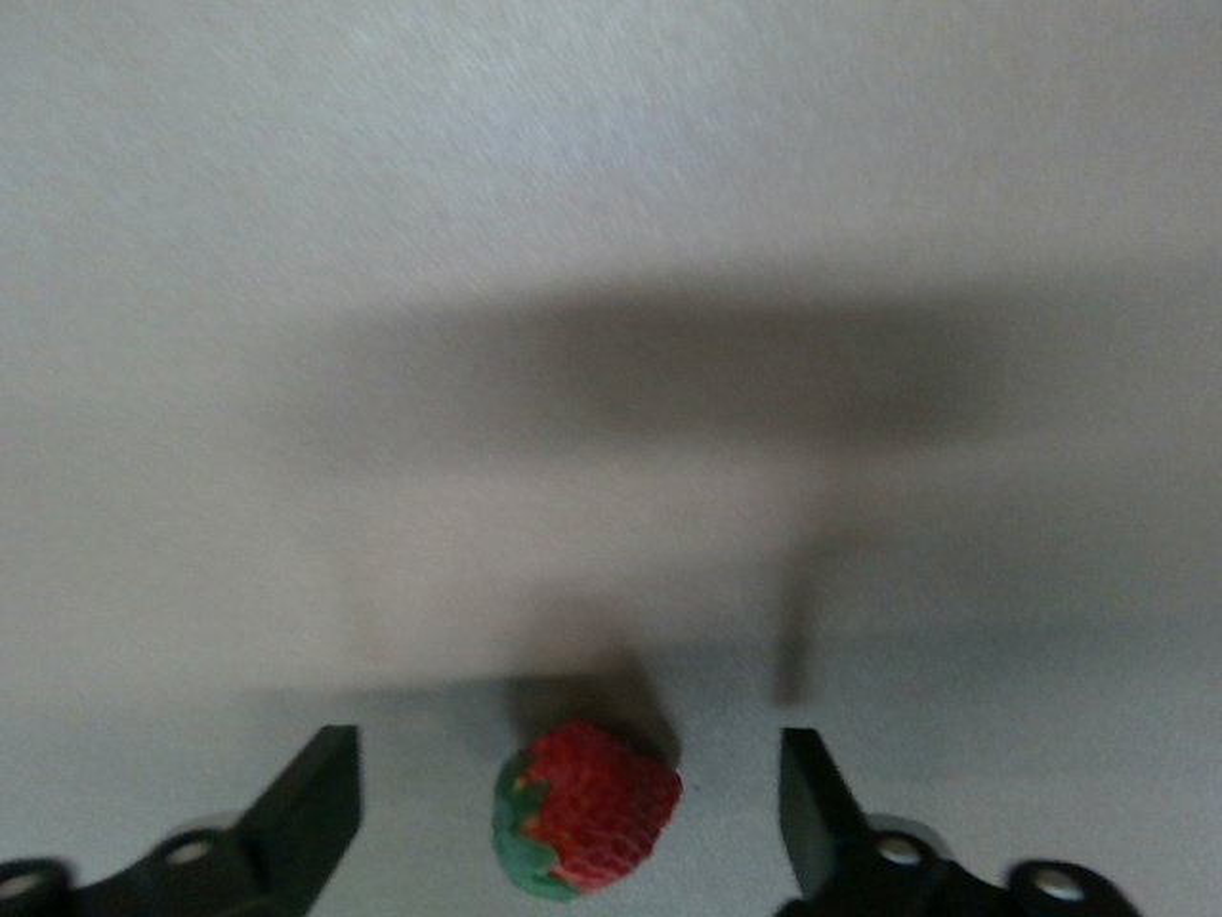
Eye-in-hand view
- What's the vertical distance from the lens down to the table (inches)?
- 4.9 inches
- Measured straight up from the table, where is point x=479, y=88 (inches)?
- 0.0 inches
